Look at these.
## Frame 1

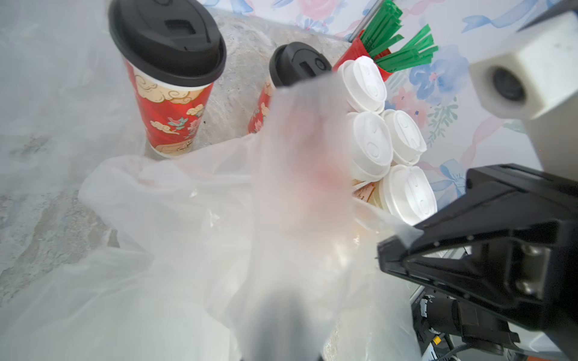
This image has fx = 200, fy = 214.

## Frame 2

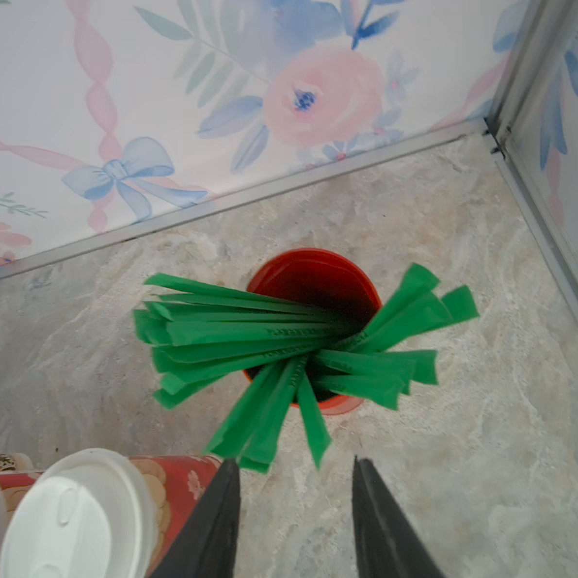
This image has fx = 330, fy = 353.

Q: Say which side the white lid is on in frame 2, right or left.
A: left
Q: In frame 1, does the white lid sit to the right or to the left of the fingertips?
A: right
